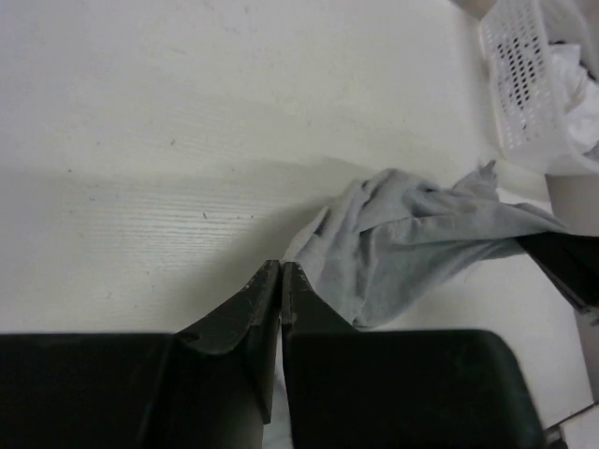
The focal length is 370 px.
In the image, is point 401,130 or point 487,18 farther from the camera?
point 487,18

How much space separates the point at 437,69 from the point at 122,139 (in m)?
0.478

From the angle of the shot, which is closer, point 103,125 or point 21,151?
point 21,151

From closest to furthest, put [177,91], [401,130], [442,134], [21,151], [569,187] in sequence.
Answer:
[21,151] → [177,91] → [401,130] → [442,134] → [569,187]

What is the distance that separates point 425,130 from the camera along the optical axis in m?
0.497

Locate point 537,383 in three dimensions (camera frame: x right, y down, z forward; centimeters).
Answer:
(36.0, 22.5, 52.9)

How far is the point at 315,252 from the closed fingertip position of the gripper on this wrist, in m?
0.148

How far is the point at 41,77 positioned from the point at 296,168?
0.702ft

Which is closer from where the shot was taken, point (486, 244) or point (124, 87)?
point (124, 87)

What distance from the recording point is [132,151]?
0.905ft

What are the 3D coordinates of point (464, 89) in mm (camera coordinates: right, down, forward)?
(278, -227, 584)

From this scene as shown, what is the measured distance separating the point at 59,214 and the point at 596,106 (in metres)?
0.806

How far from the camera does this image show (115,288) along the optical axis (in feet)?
0.824

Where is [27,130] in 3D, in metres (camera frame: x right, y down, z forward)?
(-0.177, -0.066, 0.241)

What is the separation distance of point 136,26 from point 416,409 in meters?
0.353

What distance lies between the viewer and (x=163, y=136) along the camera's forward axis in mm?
292

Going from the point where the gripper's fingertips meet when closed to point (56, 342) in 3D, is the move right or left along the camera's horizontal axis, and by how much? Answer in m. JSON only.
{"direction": "left", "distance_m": 0.017}

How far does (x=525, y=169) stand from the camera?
2.131 ft

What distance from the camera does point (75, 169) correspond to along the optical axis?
252mm

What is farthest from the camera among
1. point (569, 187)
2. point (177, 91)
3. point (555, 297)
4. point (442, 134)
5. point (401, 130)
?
point (569, 187)

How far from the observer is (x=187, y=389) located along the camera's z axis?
0.121 feet

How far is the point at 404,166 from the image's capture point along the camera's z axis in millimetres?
455

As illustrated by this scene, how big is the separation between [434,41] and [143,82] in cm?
46.9

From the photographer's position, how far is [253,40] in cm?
36.3

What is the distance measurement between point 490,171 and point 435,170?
4.50 inches

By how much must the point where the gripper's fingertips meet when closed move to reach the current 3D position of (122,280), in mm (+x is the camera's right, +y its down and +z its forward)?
(-115, 19, 105)

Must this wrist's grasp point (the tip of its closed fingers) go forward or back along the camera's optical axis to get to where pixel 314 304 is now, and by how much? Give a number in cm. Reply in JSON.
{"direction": "back", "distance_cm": 5.4}
